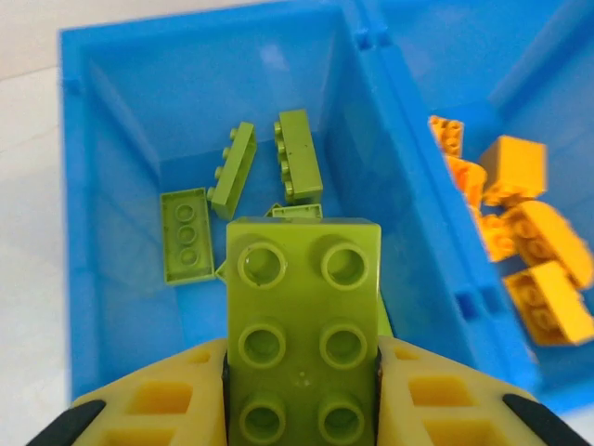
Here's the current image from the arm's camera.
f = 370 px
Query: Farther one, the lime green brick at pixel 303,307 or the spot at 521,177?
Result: the spot at 521,177
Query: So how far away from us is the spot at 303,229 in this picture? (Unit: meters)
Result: Roughly 0.075 meters from the viewpoint.
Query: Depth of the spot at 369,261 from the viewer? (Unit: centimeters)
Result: That's 7.5 centimeters.
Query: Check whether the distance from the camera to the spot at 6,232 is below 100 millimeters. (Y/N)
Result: N
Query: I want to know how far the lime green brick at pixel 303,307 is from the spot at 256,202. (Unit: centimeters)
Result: It's about 19.5 centimeters.
